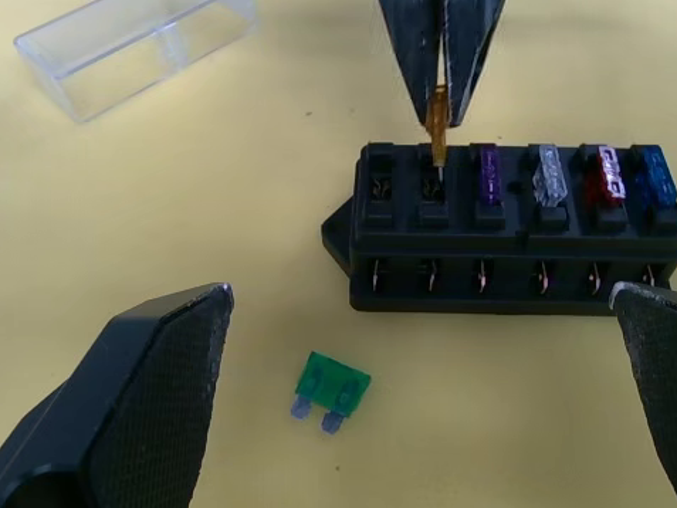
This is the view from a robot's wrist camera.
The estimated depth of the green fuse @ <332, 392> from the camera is 15.6 cm.
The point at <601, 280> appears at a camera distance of 16.3 cm.
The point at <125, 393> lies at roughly 6.4 cm from the camera.
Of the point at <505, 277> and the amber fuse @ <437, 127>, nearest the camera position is the amber fuse @ <437, 127>.
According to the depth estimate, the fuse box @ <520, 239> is 15.7 cm from the camera.
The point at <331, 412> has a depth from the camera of 15.4 cm.
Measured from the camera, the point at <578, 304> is 16.7 cm away.
